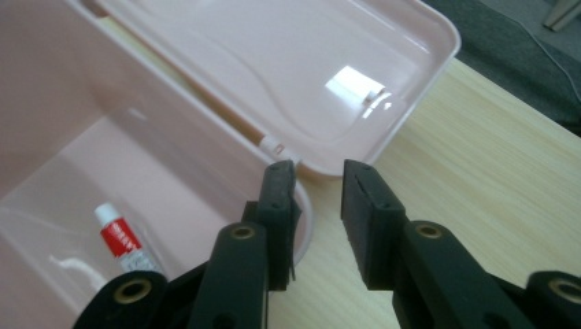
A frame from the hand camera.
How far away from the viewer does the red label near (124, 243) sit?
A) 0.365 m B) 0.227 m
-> B) 0.227 m
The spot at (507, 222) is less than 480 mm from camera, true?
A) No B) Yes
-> B) Yes
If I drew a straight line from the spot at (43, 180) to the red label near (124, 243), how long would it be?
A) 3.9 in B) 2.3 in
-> A) 3.9 in
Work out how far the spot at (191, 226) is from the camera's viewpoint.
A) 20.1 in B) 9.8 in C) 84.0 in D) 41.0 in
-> B) 9.8 in
